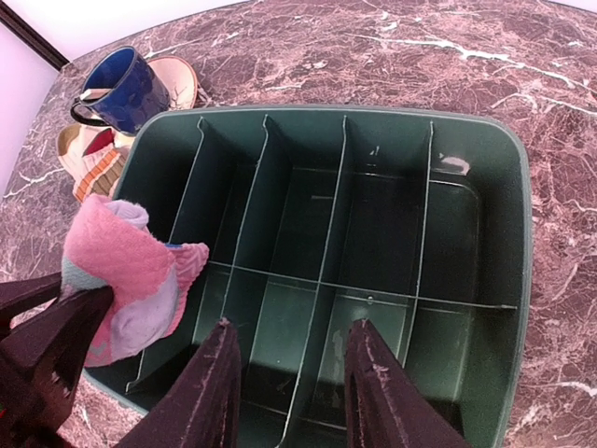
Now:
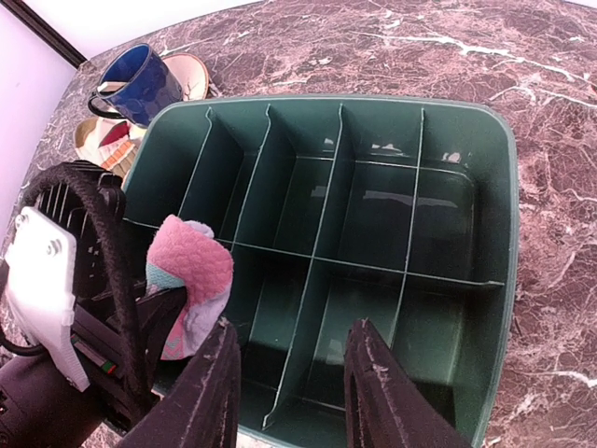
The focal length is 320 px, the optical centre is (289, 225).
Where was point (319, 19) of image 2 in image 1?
[312, 20]
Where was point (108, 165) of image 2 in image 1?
[93, 176]
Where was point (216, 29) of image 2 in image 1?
[204, 30]
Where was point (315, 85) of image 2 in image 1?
[310, 90]
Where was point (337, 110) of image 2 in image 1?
[340, 122]
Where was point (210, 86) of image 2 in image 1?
[198, 91]
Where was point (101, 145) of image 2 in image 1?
[85, 153]
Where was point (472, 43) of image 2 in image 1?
[472, 47]
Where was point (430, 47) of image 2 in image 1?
[429, 51]
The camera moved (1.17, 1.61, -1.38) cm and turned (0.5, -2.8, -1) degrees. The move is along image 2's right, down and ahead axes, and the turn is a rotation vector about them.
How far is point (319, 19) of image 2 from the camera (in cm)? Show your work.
In image 1: (312, 20)
Lens distortion: too large to triangulate
Depth: about 38.0 cm
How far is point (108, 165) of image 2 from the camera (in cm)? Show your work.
In image 1: (93, 176)
Lens distortion: too large to triangulate
Depth: about 36.7 cm
